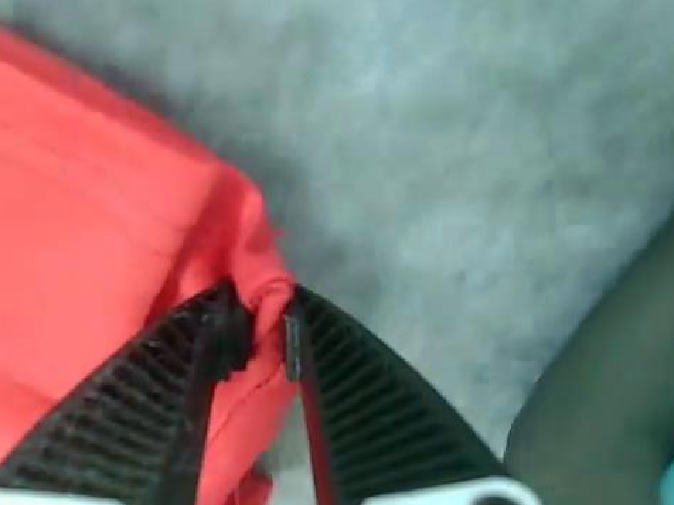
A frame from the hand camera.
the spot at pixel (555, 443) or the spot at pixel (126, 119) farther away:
spot at pixel (555, 443)
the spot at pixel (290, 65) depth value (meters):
0.117
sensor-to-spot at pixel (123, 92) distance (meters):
0.122
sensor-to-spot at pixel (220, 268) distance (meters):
0.138
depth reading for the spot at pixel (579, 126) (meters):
0.123
